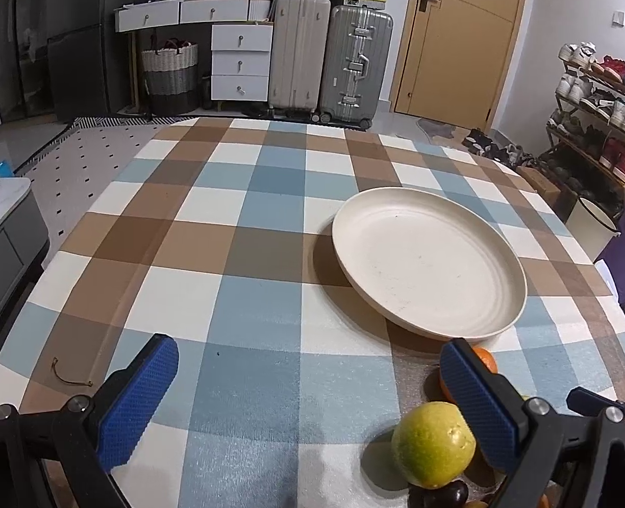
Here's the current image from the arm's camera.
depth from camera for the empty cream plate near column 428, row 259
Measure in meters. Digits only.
0.30

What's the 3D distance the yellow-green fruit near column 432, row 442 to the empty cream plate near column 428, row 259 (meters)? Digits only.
0.20

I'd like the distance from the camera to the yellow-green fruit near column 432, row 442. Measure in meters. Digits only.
0.13

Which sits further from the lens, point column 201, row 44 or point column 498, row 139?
point column 498, row 139

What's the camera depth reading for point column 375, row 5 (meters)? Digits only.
1.39

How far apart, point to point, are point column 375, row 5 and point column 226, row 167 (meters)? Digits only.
1.75

